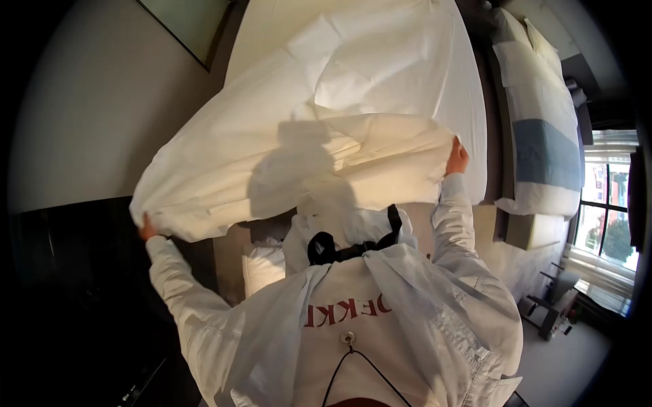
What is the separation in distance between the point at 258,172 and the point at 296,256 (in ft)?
0.781

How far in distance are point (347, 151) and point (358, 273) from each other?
364mm

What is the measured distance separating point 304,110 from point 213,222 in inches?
18.29

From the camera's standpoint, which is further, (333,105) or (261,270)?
(261,270)

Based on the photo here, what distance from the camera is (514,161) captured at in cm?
109.3

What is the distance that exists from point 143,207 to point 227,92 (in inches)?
18.19

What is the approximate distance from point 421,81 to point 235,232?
1.469m

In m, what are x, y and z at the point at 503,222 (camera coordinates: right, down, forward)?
(1.588, 0.209, 1.369)

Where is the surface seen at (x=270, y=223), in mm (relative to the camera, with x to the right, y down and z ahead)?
(-375, 161, 1343)

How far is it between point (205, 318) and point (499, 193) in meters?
2.116

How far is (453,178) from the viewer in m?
0.424

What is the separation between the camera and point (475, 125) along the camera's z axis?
79.7 centimetres

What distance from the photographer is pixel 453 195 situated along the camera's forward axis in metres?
0.414

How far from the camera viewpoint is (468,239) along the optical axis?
36.3 cm

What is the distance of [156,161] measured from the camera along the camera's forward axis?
466 millimetres

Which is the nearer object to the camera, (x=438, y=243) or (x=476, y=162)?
(x=438, y=243)

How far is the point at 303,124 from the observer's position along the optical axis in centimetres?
64.7

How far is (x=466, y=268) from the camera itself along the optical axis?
0.799ft

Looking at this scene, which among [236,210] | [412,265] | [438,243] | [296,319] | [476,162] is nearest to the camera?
[296,319]

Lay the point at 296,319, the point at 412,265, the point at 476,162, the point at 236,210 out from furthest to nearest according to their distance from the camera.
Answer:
1. the point at 476,162
2. the point at 236,210
3. the point at 412,265
4. the point at 296,319

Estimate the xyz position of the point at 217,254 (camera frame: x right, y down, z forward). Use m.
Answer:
(-0.839, 0.422, 1.393)

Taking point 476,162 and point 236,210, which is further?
point 476,162

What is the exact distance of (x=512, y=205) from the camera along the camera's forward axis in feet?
3.514
